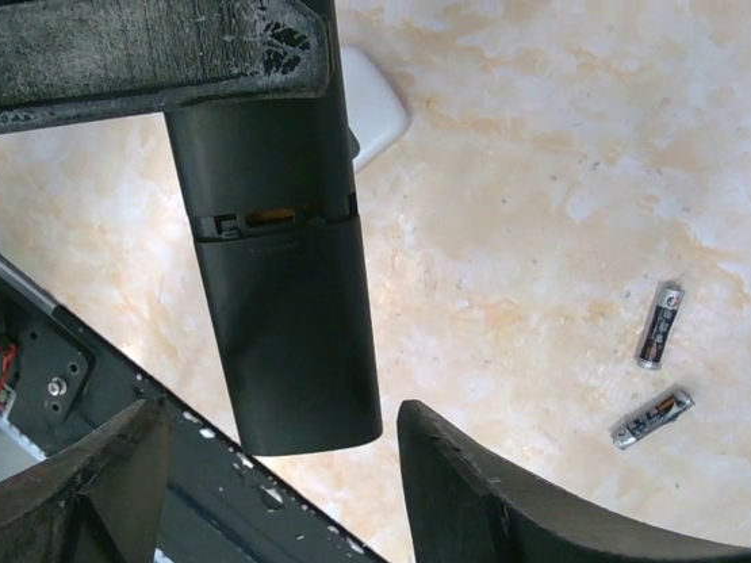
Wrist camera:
**Question:** Find: distance between gripper tips and the slim dark battery @ <667, 303>. Use metres.
**Answer:** 0.233

